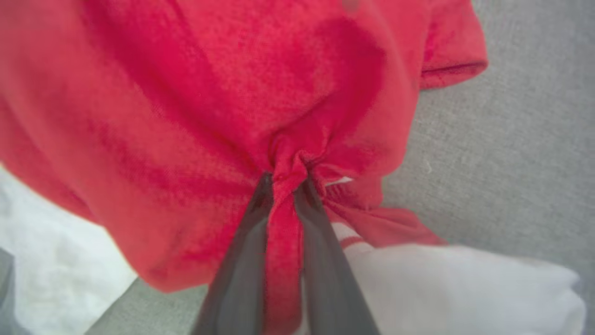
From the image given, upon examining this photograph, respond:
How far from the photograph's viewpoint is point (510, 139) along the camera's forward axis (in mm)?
119

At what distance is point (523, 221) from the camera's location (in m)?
0.114

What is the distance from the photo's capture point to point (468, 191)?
11.8cm

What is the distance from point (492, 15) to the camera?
12.9 cm

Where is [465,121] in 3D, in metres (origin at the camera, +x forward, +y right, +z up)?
(0.122, 0.093, 0.021)

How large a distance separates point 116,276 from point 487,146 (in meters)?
0.227

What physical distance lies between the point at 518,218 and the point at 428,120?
70 mm

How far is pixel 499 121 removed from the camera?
4.76 inches

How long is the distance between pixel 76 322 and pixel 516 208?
26.8cm

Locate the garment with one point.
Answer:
(209, 93)

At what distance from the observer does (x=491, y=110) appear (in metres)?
0.122

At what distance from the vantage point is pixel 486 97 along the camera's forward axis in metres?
0.123

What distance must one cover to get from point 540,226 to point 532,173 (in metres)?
0.029

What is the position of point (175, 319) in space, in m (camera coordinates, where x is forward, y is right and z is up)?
(0.130, -0.071, -0.094)

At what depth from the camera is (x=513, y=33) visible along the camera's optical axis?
127mm
